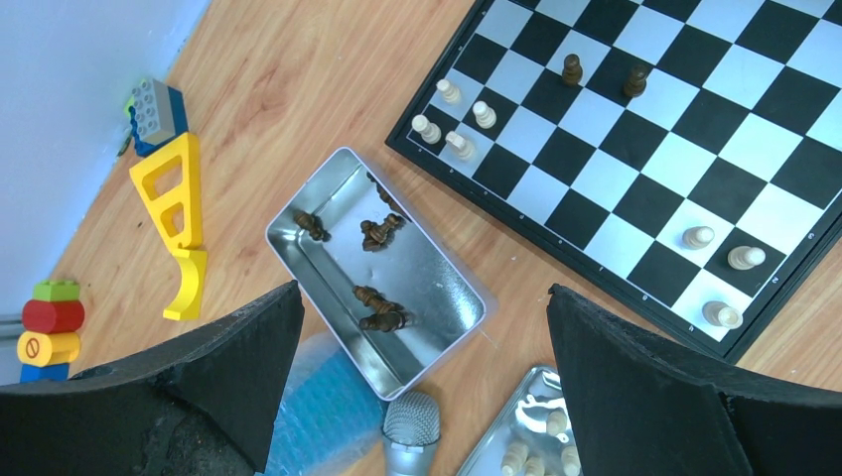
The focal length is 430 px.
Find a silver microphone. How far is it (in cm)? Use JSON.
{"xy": [410, 423], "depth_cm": 33.6}
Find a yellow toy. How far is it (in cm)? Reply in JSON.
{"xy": [183, 311], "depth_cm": 45.3}
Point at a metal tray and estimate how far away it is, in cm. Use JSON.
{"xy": [413, 272], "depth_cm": 38.8}
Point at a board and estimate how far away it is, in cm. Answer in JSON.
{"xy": [601, 169], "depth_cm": 32.3}
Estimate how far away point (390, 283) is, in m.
0.395
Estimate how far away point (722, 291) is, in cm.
29.0
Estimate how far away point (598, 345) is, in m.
0.106
